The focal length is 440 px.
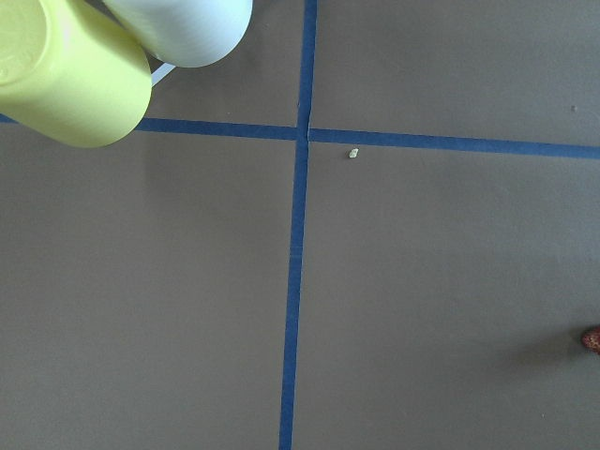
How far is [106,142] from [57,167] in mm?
109

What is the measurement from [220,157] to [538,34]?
25.7 cm

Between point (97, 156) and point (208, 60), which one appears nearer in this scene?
point (208, 60)

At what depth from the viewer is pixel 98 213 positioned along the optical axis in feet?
1.08

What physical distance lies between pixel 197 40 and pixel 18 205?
0.21 metres

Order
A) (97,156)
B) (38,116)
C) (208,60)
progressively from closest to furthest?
(38,116) < (208,60) < (97,156)

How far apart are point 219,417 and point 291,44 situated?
0.957ft

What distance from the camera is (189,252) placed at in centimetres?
33.4

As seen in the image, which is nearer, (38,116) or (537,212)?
(38,116)

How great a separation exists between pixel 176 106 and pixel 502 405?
0.34 metres

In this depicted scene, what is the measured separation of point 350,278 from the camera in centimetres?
33.7

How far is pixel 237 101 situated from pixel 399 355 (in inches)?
9.12

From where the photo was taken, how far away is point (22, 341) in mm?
336

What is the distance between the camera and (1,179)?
1.076 feet

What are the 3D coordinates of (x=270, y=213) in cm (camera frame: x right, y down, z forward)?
(-2.3, -1.1, 33.3)

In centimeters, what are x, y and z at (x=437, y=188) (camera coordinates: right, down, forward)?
(10.5, -3.0, 33.4)

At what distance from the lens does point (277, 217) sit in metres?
0.33

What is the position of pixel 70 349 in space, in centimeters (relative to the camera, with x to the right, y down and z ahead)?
(-17.8, 9.4, 33.7)

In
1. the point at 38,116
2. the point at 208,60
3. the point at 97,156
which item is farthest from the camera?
the point at 97,156

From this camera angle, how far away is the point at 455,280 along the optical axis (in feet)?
1.11

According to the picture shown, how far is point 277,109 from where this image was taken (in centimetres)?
32.8

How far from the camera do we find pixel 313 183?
332mm
